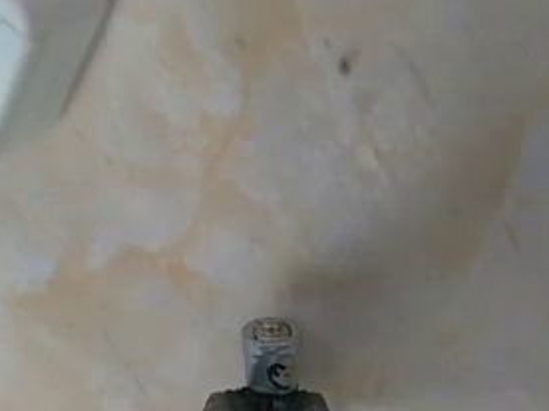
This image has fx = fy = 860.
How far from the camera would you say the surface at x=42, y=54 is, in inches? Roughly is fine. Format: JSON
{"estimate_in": 5}

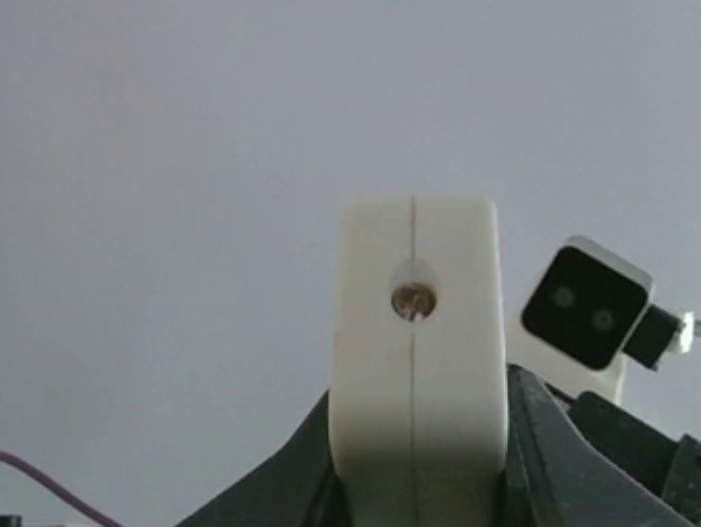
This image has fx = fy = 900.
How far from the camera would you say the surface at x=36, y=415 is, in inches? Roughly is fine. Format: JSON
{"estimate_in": 34}

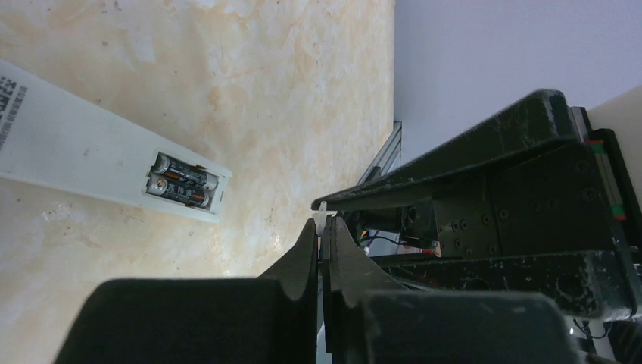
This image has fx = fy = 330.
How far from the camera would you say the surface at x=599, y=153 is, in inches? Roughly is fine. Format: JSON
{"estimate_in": 5}

